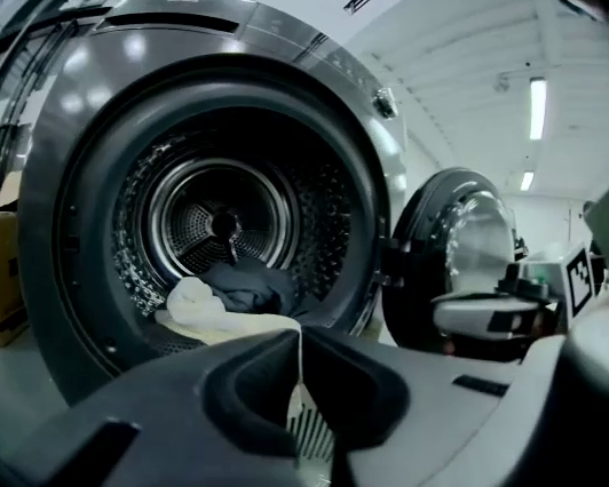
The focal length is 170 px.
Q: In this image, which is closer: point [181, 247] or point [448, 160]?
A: point [181, 247]
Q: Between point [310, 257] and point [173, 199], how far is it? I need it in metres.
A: 0.524
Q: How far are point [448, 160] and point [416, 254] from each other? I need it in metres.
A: 4.341
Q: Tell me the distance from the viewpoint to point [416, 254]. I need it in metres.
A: 0.278
